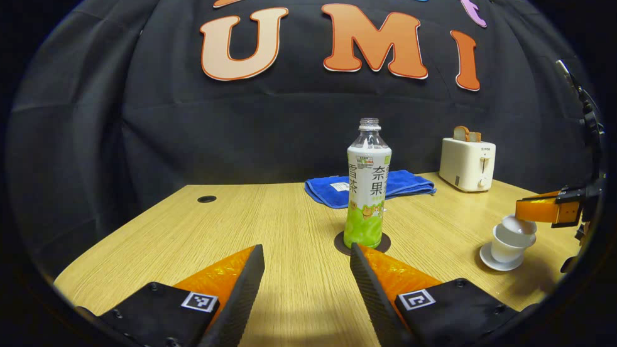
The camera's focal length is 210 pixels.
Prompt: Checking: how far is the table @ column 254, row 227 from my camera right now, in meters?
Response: 0.370 m.

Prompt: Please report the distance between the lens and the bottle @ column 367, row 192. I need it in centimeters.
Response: 25.8 cm.

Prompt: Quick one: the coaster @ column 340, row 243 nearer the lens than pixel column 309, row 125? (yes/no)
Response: Yes.

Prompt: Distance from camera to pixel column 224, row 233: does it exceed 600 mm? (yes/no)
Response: No.

